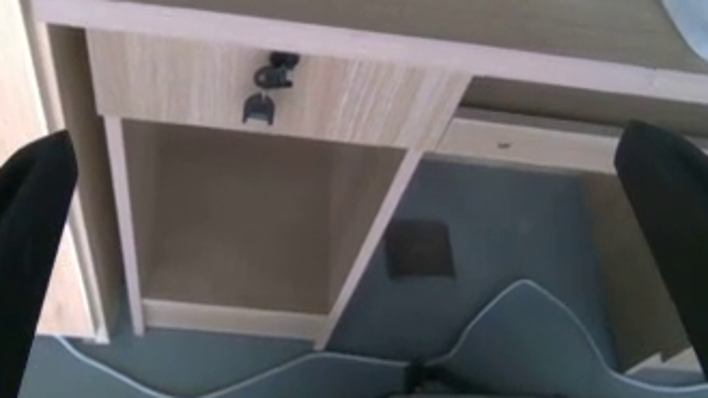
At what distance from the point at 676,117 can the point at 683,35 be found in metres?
0.100

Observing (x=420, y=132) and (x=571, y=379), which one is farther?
(x=571, y=379)

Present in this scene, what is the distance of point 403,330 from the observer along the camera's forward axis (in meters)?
1.165

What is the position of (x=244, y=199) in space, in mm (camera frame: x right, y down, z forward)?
(-177, 0, 1104)

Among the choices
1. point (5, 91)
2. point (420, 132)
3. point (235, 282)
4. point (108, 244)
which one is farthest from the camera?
point (235, 282)

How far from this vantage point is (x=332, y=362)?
1.113m

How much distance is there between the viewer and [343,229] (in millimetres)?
969

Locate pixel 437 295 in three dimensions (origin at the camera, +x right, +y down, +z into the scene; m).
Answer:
(0.135, 0.162, 1.210)

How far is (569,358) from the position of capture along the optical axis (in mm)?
1204

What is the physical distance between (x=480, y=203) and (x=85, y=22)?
0.962 meters

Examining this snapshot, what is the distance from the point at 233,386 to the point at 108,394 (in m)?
0.185

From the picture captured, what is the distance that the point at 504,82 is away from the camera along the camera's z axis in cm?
59.5

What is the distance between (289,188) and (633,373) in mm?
641

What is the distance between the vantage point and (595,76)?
53.4 centimetres

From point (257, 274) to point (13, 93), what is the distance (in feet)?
1.862

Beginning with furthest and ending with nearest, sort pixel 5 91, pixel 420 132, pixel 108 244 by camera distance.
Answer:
pixel 108 244 → pixel 420 132 → pixel 5 91

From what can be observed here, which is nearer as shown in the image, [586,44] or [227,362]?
[586,44]

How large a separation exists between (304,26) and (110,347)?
2.463 ft

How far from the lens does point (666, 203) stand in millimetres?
122

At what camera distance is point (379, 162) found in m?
0.791

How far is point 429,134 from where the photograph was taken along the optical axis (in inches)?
24.23

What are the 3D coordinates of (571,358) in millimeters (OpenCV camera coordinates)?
(349, 260, 1205)

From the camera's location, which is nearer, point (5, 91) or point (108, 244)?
point (5, 91)
